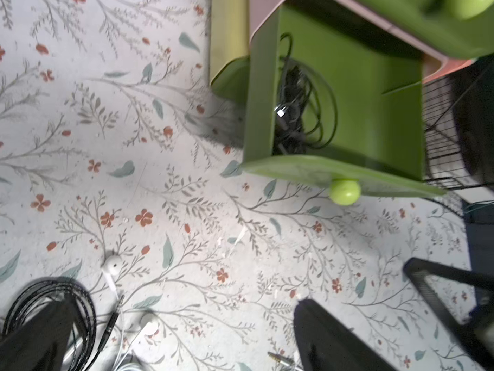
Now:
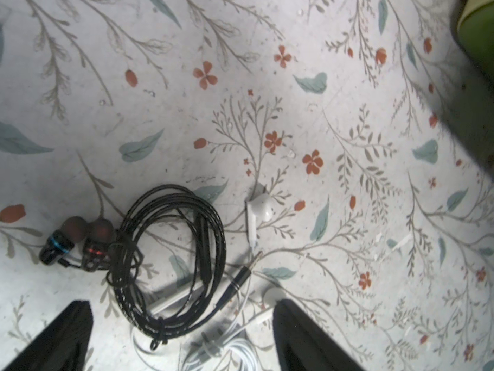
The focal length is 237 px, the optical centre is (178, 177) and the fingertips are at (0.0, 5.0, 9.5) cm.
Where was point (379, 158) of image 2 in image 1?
[195, 191]
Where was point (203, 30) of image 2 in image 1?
[29, 178]
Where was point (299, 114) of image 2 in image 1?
[120, 193]
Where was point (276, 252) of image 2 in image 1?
[139, 289]
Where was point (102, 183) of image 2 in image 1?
out of view
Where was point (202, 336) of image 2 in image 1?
out of view
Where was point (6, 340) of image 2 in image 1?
out of view
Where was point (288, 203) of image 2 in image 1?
[136, 252]
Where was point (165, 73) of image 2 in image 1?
[10, 215]
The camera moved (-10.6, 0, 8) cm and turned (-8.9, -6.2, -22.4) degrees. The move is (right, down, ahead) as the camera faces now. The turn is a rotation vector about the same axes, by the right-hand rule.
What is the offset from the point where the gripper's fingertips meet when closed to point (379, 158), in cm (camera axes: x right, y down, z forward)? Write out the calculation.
Same point in image 1: (195, 191)
Lens distortion: small
Corrected for the turn = (195, 191) rotated by (8.9, 6.2, 22.4) degrees = (221, 165)
Shift in x = 221 − 379 = -158 px
Pixels from centre = 221 − 178 = 43 px
Depth = (focal length × move right − pixels from centre × move ahead) / shift = (237 × (-10.6) − 43 × 8) / (-158) = (-2512.2 − 344) / (-158) = -2856.2 / (-158) = 18.1 cm
Right of the camera = (x − centre x) × depth / focal length = (379 − 178) × 18.1 / 237 = 15.4 cm
Down from the camera = (y − centre y) × depth / focal length = (158 − 177) × 18.1 / 237 = -1.5 cm
Offset = (right, down, depth) − fingertips = (15.4, -1.5, 18.1) − (0.0, 5.0, 9.5) = (15.4, -6.5, 8.6) cm
Between the fingers? no
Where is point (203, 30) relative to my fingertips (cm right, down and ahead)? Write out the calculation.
Same point in image 1: (29, 178)
Lens distortion: small
Corrected for the turn = (29, 178) rotated by (8.9, 6.2, 22.4) degrees = (76, 92)
Shift in x = 76 − 203 = -127 px
Pixels from centre = 76 − 178 = -102 px
Depth = (focal length × move right − pixels from centre × move ahead) / shift = (237 × (-10.6) − (-102) × 8) / (-127) = (-2512.2 − (-816)) / (-127) = -1696.2 / (-127) = 13.4 cm
Right of the camera ≈ 1.4 cm
Down from the camera ≈ -7.8 cm
Offset = (right, down, depth) − fingertips = (1.4, -7.8, 13.4) − (0.0, 5.0, 9.5) = (1.4, -12.8, 3.9) cm
Between the fingers? no
